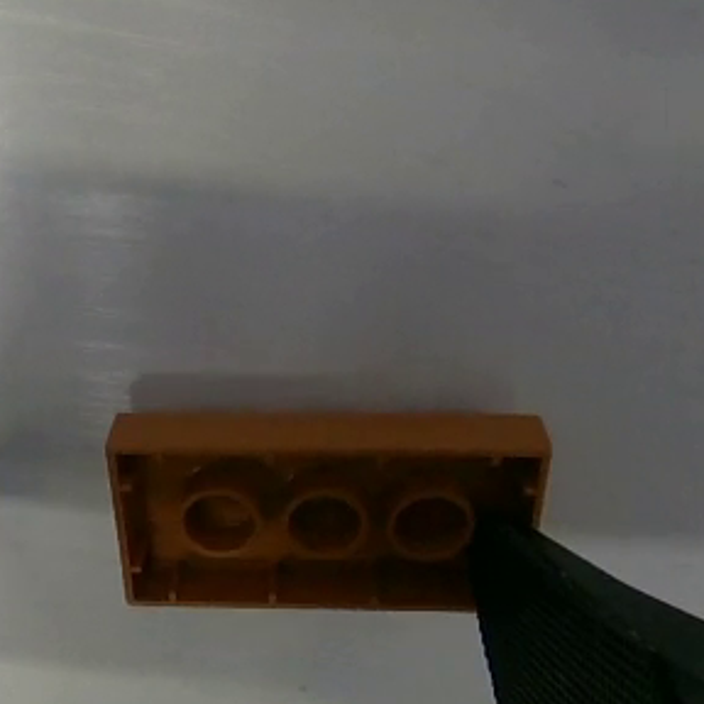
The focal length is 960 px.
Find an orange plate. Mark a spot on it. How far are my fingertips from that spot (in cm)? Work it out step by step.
Where the fingertips would meet: pixel (198, 523), depth ≈ 14.9 cm
Orange plate: pixel (243, 507), depth ≈ 14.2 cm
Forward = object depth − fingertip depth = 14.2 − 14.9 = -0.7 cm
Right of the fingertips ≈ 0.7 cm
Down from the fingertips ≈ -0.3 cm
Distance = √(forward² + right² + down²) = √((-0.7)² + 0.7² + (-0.3)²) = 1.0 cm
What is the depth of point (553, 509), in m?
0.152
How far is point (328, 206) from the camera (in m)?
0.128
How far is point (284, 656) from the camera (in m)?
0.174
